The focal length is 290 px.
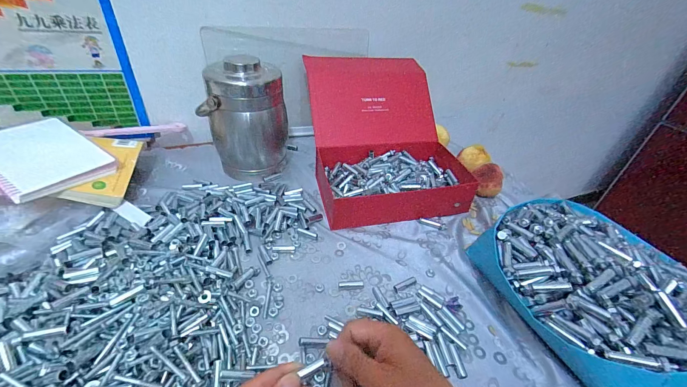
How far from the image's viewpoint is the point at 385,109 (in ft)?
2.27

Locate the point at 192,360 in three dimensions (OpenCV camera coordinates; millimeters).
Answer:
(-181, 199, 350)

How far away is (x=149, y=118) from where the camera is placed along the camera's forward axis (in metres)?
0.70

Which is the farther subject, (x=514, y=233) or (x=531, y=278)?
(x=514, y=233)

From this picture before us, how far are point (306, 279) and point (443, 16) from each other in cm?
103.4

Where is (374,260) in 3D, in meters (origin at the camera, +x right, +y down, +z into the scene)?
(0.053, 0.115, 0.505)

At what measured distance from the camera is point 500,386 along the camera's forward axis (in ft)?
1.20

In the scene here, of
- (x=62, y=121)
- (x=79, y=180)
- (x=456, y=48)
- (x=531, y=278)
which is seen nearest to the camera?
(x=531, y=278)

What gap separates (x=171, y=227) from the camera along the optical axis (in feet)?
1.56

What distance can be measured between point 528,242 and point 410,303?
0.634 ft

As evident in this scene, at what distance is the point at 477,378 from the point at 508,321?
10.6 cm

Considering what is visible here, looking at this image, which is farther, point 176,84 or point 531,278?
point 176,84

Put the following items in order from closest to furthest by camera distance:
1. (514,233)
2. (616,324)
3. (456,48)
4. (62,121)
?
(616,324)
(514,233)
(62,121)
(456,48)

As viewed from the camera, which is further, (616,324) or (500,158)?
(500,158)

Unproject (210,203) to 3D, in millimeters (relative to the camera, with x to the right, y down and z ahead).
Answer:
(-248, 19, 545)

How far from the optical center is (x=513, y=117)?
1069mm

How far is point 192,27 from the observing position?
0.63m

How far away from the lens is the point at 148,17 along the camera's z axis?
1.965 ft

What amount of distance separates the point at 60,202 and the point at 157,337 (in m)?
0.36

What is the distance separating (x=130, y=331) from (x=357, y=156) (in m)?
0.52

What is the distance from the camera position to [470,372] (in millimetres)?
373

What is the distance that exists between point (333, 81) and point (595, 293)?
583 mm

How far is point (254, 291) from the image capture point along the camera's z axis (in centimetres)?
43.8
